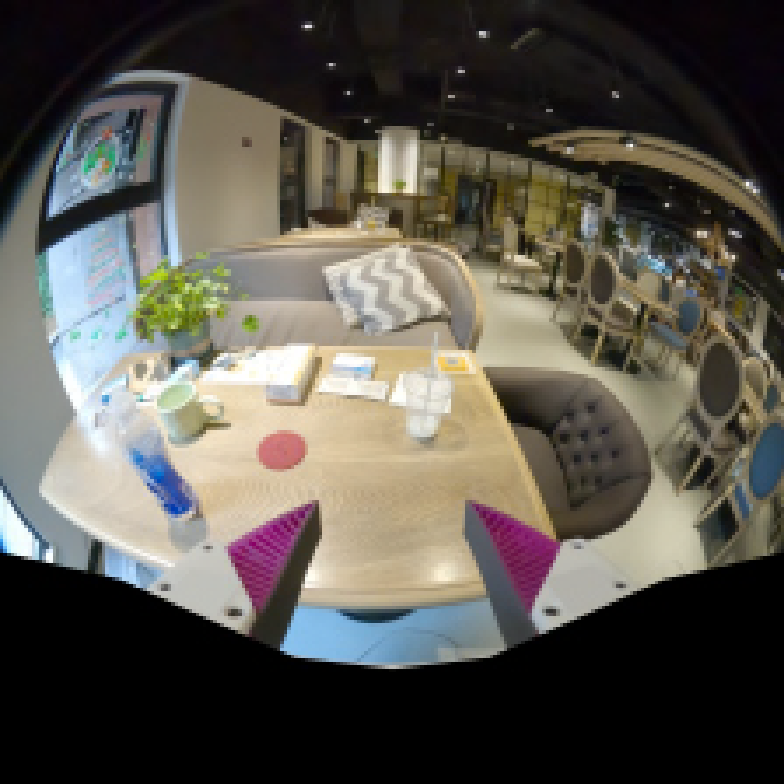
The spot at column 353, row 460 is 0 millimeters above the work surface.
